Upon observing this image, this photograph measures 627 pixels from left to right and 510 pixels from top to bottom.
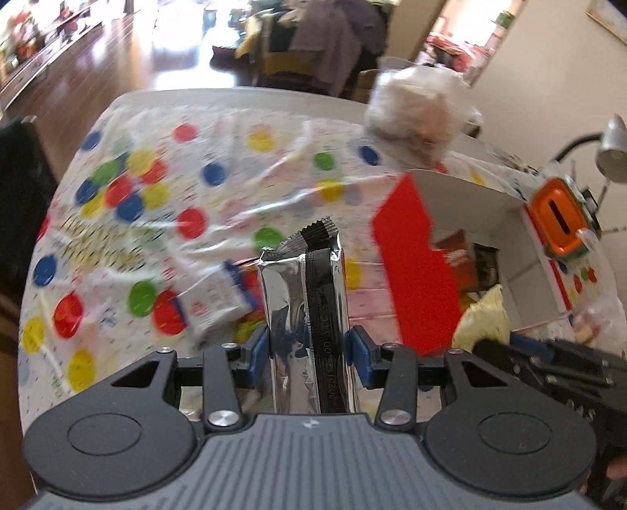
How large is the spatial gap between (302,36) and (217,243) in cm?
169.9

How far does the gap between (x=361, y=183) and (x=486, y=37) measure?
3480mm

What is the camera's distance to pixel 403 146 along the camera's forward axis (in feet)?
1.746

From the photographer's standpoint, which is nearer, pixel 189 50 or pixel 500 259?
pixel 500 259

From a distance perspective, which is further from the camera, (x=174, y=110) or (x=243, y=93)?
(x=243, y=93)

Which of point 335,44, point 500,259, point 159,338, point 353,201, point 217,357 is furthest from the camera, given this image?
point 335,44

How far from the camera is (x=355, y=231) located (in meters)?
0.400

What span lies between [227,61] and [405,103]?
219.9 centimetres

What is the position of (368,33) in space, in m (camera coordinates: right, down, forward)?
(0.367, -1.429, 1.409)

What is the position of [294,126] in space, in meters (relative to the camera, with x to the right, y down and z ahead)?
(-0.028, -0.241, 0.488)

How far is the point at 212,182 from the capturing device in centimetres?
37.7

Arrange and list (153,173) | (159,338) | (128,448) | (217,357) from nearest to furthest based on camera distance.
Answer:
(128,448), (217,357), (159,338), (153,173)

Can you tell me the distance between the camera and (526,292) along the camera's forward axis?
15.86 inches

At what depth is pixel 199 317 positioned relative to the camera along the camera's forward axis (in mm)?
266

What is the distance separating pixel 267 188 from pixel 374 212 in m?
0.163

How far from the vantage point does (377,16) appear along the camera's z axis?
1359mm

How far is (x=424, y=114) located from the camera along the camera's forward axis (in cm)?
42.9

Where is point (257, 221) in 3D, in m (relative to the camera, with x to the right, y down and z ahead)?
(-0.067, -0.050, 0.365)

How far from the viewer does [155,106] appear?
43.0 cm

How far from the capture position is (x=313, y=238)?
0.501 ft

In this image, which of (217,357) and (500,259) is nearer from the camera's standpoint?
(217,357)

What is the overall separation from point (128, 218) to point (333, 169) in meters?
0.313

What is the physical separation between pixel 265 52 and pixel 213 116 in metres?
1.530
